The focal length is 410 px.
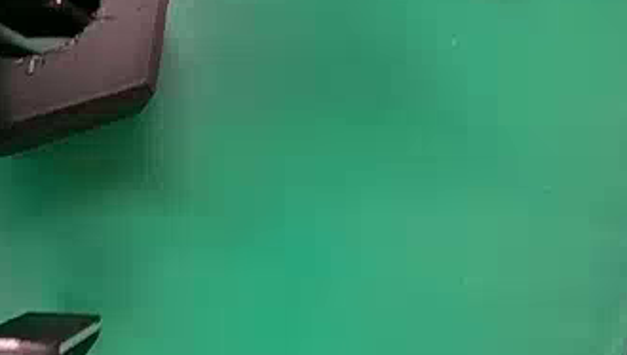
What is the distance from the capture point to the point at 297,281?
20.2 centimetres

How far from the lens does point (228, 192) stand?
7.22 inches

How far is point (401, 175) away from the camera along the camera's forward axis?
0.232 metres

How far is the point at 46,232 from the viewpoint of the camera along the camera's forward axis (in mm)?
149

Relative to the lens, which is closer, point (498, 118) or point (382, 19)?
point (382, 19)

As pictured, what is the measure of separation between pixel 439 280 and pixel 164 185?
0.169 metres

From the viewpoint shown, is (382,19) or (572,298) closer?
(382,19)

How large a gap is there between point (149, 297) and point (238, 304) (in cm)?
4.0

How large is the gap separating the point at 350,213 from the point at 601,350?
268 millimetres

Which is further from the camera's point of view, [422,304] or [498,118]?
[498,118]

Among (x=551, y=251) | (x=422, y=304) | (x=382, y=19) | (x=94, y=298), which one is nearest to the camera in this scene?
(x=94, y=298)

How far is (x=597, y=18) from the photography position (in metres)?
0.321

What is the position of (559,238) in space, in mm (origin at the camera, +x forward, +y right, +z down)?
(306, 179, 44)

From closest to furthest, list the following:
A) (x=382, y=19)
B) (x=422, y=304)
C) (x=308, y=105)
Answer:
(x=308, y=105) → (x=382, y=19) → (x=422, y=304)

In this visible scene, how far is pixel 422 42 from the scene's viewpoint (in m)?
0.237

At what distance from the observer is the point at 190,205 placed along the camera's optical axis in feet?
0.575

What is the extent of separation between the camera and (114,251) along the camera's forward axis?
16.0 centimetres

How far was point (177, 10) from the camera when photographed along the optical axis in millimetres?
171

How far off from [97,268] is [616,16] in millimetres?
406

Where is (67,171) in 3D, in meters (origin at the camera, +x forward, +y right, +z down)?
(0.152, -0.094, -0.002)

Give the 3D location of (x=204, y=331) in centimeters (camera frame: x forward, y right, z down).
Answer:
(17.9, -4.8, 6.8)

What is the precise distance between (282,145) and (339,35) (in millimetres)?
65

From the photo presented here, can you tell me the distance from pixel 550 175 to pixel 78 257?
29.8cm
